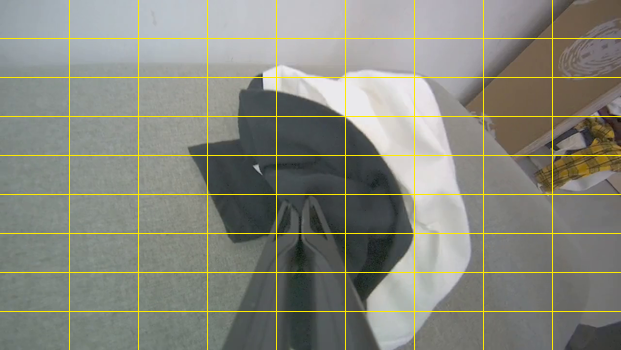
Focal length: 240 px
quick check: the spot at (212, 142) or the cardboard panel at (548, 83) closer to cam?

spot at (212, 142)

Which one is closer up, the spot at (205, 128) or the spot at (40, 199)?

spot at (40, 199)

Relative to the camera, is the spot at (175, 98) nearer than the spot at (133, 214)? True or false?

False

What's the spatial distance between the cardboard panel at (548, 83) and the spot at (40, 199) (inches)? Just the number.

40.2

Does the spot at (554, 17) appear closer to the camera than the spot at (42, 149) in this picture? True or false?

False

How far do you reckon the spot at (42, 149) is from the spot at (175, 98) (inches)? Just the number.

4.5

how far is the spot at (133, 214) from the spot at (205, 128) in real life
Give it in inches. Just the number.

4.0

